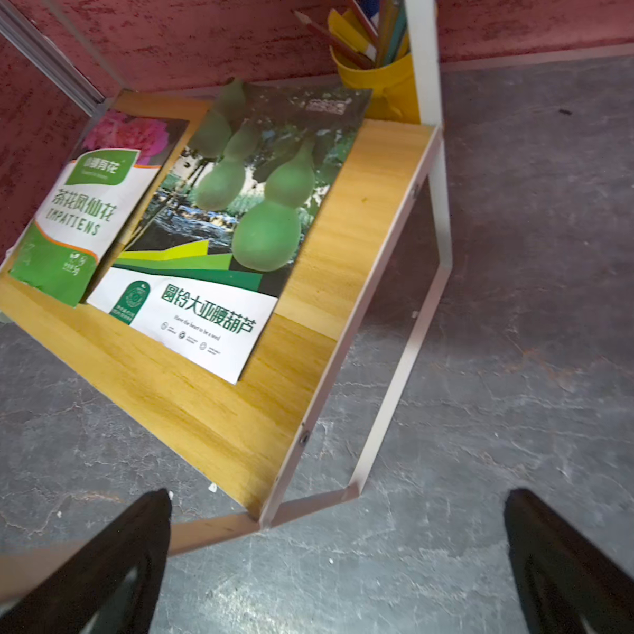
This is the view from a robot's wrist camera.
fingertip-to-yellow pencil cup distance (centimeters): 30.5
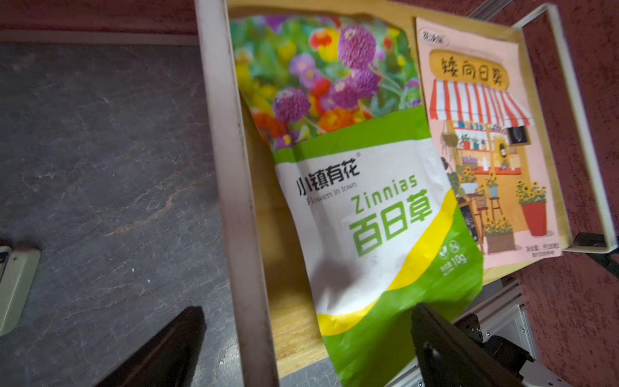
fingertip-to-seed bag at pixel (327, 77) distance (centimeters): 11.3
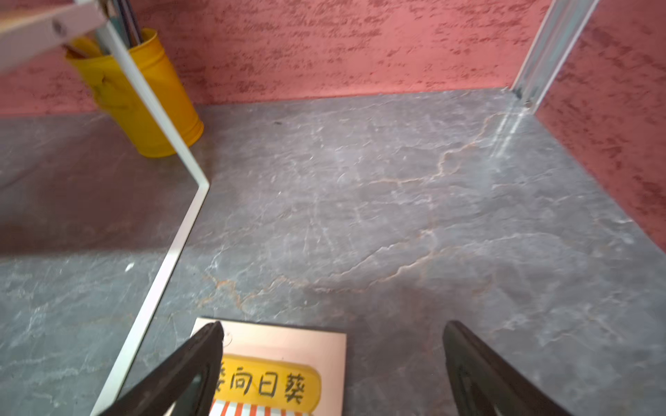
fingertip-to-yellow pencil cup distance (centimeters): 32.1
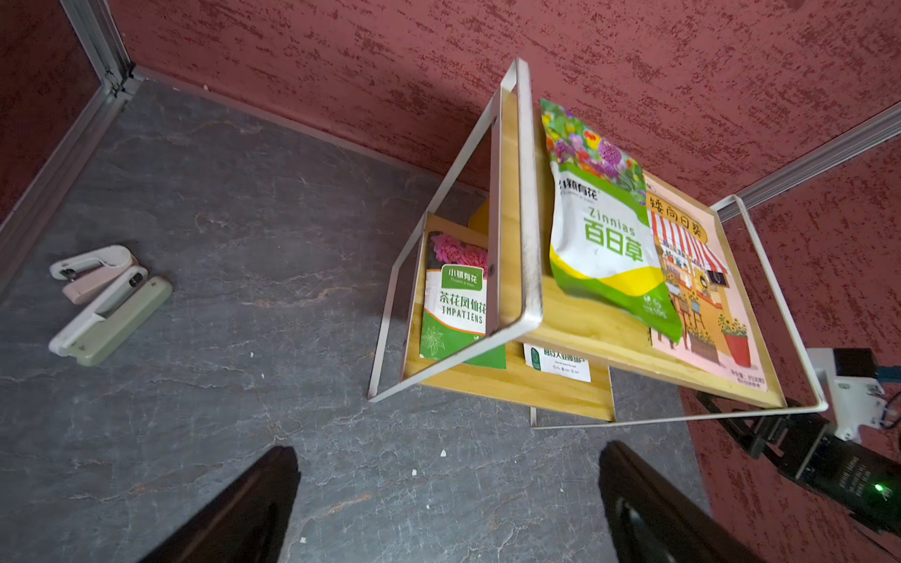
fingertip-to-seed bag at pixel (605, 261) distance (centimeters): 17.6
